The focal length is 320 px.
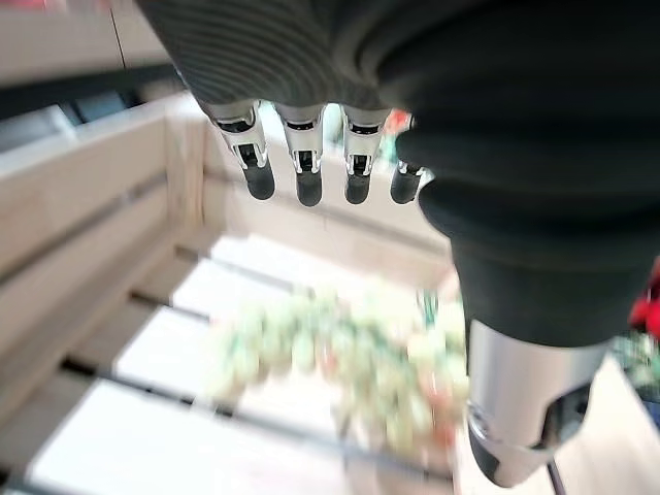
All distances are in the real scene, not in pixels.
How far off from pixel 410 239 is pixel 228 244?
0.223 m

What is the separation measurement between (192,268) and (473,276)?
343 millimetres

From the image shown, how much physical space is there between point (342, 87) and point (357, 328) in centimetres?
23.5

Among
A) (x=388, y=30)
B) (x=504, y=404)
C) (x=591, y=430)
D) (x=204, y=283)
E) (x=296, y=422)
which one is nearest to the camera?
(x=388, y=30)

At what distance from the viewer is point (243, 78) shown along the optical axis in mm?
74

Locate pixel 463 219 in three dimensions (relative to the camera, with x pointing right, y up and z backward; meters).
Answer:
(0.024, 0.009, -0.061)

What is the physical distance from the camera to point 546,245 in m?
0.053

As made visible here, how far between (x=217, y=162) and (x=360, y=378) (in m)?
0.281

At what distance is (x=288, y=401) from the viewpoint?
10.51 inches

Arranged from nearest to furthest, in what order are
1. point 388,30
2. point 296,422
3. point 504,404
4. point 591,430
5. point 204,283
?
point 388,30 < point 504,404 < point 591,430 < point 296,422 < point 204,283

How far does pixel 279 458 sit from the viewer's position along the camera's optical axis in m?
0.235

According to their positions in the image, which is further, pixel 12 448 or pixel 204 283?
pixel 204 283

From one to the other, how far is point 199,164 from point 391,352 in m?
0.287

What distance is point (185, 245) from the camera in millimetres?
372

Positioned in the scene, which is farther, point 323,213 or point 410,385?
point 323,213

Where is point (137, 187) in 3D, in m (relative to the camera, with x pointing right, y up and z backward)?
(-0.184, 0.074, -0.298)

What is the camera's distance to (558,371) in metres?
0.067

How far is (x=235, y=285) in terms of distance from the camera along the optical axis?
355 millimetres

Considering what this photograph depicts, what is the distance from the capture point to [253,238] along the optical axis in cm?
42.1

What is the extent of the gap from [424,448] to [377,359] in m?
0.080

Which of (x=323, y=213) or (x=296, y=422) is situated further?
(x=323, y=213)

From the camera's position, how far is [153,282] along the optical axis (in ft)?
1.051

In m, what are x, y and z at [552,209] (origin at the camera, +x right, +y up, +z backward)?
(0.035, 0.009, -0.053)
